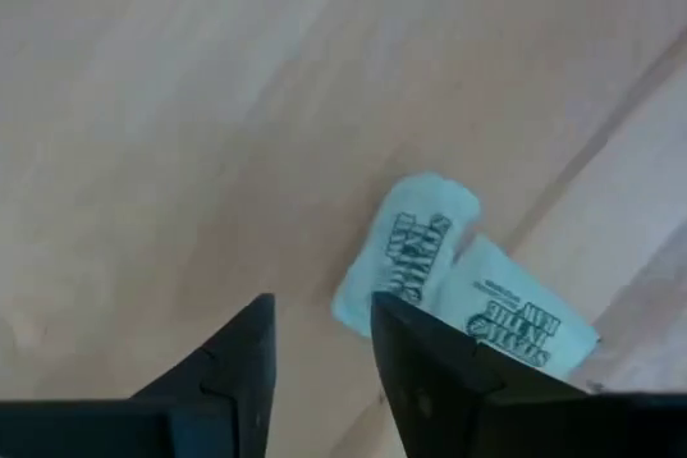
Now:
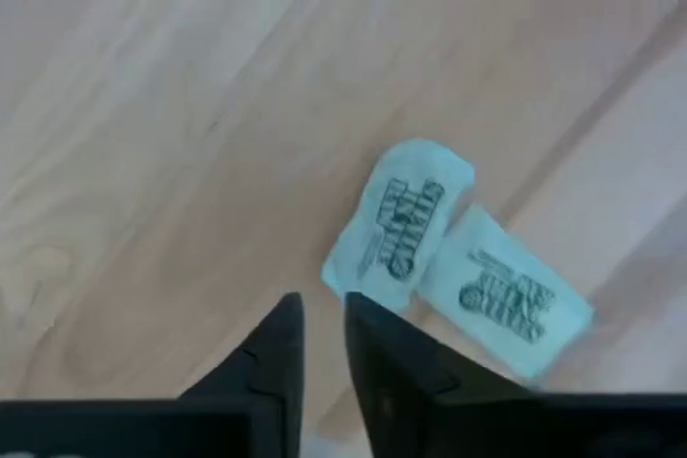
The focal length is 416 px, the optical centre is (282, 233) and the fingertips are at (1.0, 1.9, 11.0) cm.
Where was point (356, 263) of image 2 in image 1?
[365, 295]
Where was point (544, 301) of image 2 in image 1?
[550, 328]
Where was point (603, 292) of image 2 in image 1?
[607, 318]
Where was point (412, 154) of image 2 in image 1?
[419, 187]
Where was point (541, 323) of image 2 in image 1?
[548, 348]
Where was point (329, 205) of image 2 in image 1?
[338, 240]
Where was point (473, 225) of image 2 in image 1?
[480, 255]
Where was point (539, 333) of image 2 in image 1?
[546, 358]
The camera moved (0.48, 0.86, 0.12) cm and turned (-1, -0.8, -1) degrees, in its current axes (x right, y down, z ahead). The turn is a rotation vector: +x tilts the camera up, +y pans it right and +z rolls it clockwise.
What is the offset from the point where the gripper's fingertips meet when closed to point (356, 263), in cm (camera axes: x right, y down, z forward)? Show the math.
Match in image 1: (365, 295)
Lens distortion: small
Corrected for the turn = (365, 295) rotated by (1, 0.8, 1) degrees = (370, 289)
Parallax in y = 289 - 263 = 26 px
Pixels from centre = 289 - 233 = 56 px
Depth = (focal length * move down - pixels from centre * move ahead) / parallax = (416 * 0.86 - 56 * 0.12) / 26 = (357.76 - 6.72) / 26 = 351.04 / 26 = 13.5 cm
Right of the camera = (x - centre x) * depth / focal length = (356 - 282) * 13.5 / 416 = 2.4 cm
Down from the camera = (y - centre y) * depth / focal length = (263 - 233) * 13.5 / 416 = 1.0 cm
Offset = (right, down, depth) - fingertips = (2.4, 1.0, 13.5) - (1.0, 1.9, 11.0) = (1.4, -0.9, 2.5) cm
Between the fingers? no
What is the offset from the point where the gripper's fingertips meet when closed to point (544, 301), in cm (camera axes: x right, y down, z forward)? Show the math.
Match in image 1: (550, 328)
Lens distortion: small
Corrected for the turn = (550, 328) rotated by (1, 0.8, 1) degrees = (556, 326)
Parallax in y = 326 - 301 = 25 px
Pixels from centre = 326 - 233 = 93 px
Depth = (focal length * move down - pixels from centre * move ahead) / parallax = (416 * 0.86 - 93 * 0.12) / 25 = (357.76 - 11.16) / 25 = 346.6 / 25 = 13.9 cm
Right of the camera = (x - centre x) * depth / focal length = (544 - 282) * 13.9 / 416 = 8.8 cm
Down from the camera = (y - centre y) * depth / focal length = (301 - 233) * 13.9 / 416 = 2.3 cm
Offset = (right, down, depth) - fingertips = (8.8, 2.3, 13.9) - (1.0, 1.9, 11.0) = (7.8, 0.4, 2.9) cm
Between the fingers? no
